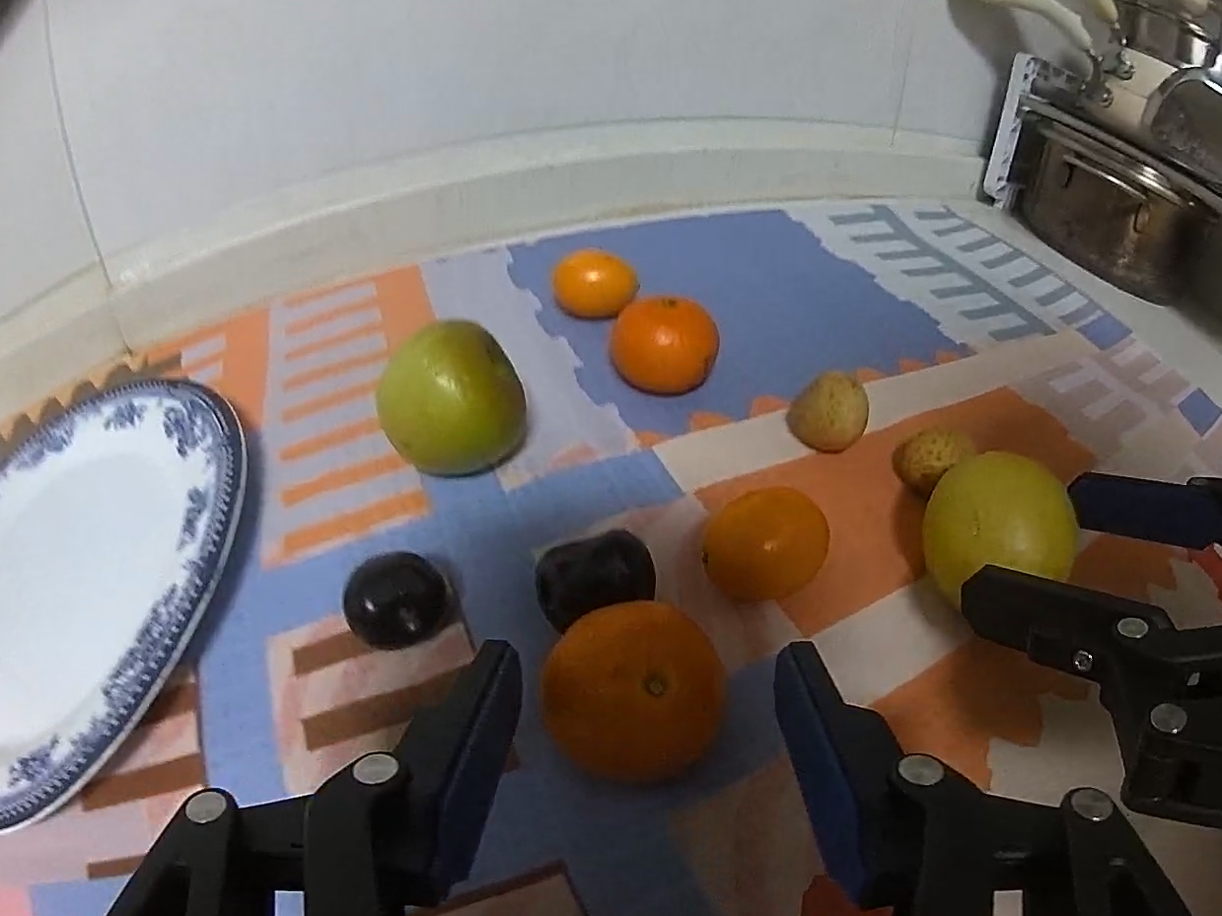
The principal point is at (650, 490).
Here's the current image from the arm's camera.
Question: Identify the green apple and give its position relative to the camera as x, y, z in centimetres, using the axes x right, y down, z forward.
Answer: -5.8, -3.0, 16.9

